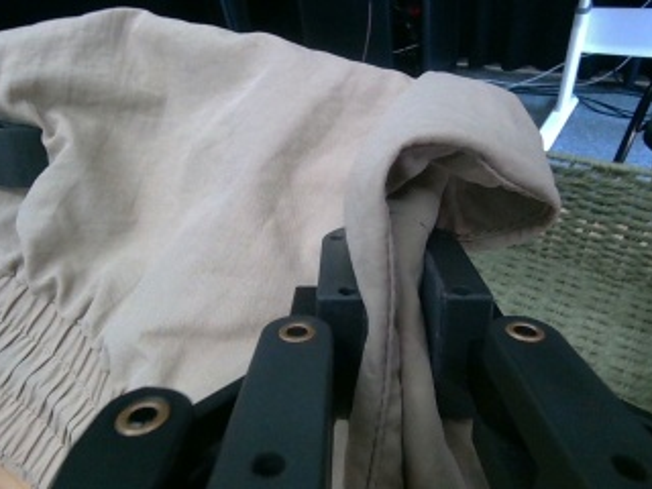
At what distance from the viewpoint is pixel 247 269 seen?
0.369ft

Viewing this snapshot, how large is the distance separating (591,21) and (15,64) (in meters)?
1.811

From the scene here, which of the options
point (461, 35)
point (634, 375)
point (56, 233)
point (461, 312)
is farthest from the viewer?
point (461, 35)

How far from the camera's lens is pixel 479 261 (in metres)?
0.410

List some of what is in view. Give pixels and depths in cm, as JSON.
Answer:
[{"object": "fabric", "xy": [216, 192], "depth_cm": 13.3}, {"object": "basket wall", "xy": [644, 265], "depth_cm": 33.8}]

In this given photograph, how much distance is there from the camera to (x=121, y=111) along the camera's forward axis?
0.572 ft

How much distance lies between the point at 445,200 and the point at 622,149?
103.7cm

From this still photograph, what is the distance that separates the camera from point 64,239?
163 millimetres

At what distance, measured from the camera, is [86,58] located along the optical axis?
0.546 ft

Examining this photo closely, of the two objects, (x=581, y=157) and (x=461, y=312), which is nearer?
(x=461, y=312)

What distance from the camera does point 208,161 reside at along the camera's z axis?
14.7 cm

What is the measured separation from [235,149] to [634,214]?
310 mm

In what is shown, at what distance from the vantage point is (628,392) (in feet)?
0.979

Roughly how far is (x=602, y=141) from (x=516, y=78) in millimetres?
593

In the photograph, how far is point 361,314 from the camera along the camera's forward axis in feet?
0.254

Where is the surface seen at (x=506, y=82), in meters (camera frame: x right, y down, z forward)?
(0.812, -0.729, 1.956)

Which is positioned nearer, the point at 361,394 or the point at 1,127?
the point at 361,394

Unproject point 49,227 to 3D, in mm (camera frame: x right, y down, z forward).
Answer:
(-97, -6, 159)
